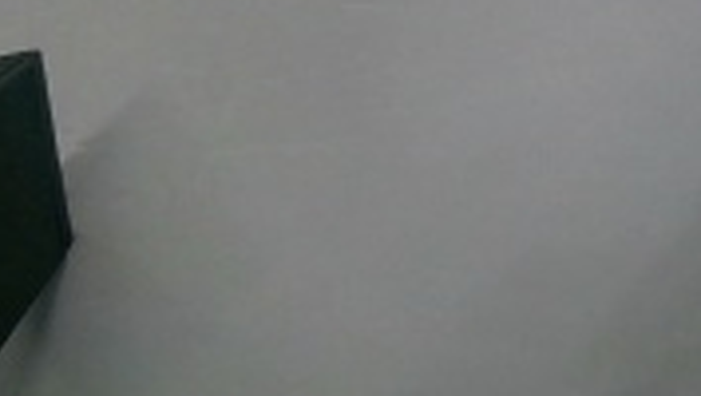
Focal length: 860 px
> From where this photo was taken, how far away is the surface at (267, 314)? Reply in plain English.
Along the camera's viewing axis, the surface at (267, 314) is 0.098 m out.
> what depth is the surface at (679, 152) at
Reply in plain English.
From where the picture was taken, the surface at (679, 152) is about 0.102 m away.
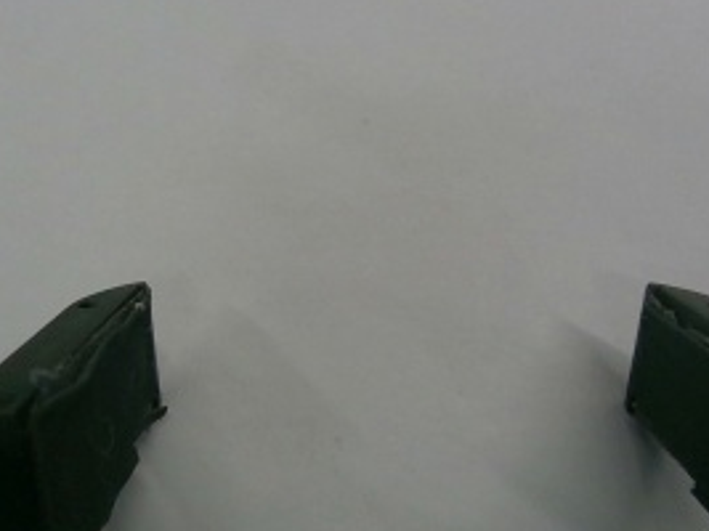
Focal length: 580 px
> From where this photo was taken, how far away is the surface at (25, 261)? Reply in plain English.
Along the camera's viewing axis, the surface at (25, 261) is 0.118 m out.
> what depth is the surface at (160, 317) at
Reply in plain English.
From where the picture was taken, the surface at (160, 317) is about 0.113 m away.
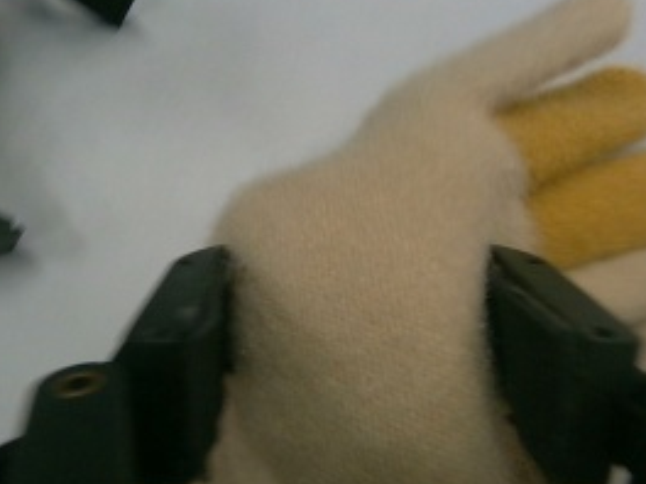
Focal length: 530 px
> From where this photo was taken, how far away is the surface at (446, 89)? Reply in plain English.
Along the camera's viewing axis, the surface at (446, 89) is 0.129 m out.
> what depth is the surface at (258, 360) at
Reply in plain English.
From where the picture was taken, the surface at (258, 360) is about 0.093 m away.
